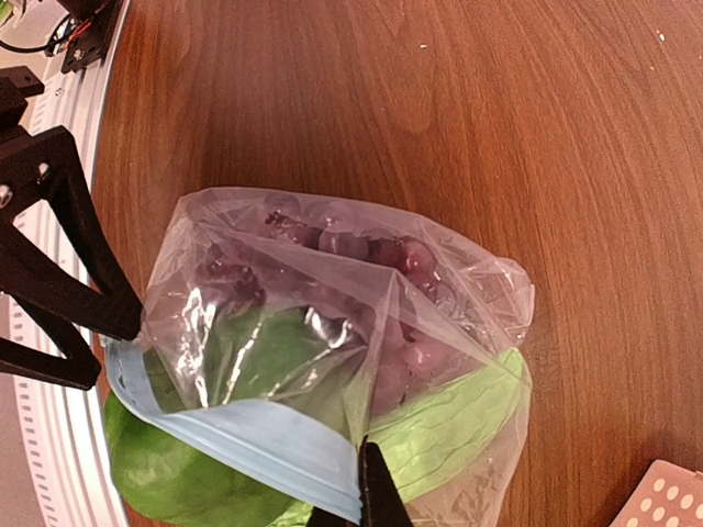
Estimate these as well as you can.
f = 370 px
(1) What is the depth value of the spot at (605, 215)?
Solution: Its depth is about 203 mm.
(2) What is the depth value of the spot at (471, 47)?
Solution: Its depth is about 235 mm.
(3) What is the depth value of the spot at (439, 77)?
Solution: Its depth is about 233 mm.
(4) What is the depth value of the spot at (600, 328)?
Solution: Its depth is about 193 mm.
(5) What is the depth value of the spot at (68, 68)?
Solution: Its depth is about 284 mm.
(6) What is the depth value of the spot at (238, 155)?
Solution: Its depth is about 241 mm.
